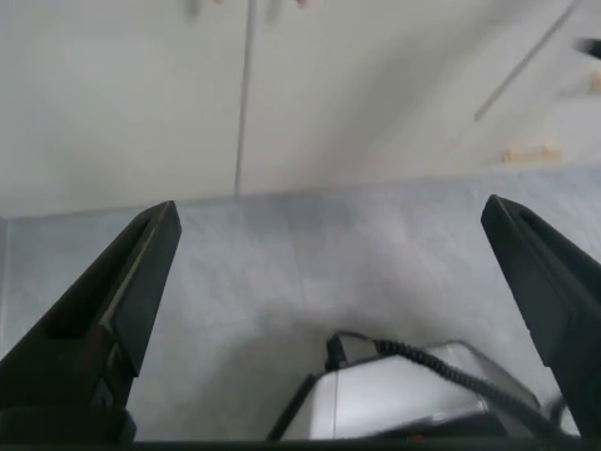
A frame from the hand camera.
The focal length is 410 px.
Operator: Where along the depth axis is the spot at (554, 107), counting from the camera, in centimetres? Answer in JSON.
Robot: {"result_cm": 76.1}
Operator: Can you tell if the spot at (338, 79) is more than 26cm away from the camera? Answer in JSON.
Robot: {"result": true}
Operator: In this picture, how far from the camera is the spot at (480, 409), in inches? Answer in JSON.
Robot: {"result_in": 24.3}
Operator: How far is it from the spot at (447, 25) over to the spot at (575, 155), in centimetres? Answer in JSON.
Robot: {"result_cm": 68.8}
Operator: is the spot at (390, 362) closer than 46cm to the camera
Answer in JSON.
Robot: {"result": false}
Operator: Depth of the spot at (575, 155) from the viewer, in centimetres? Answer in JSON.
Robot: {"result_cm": 99.4}
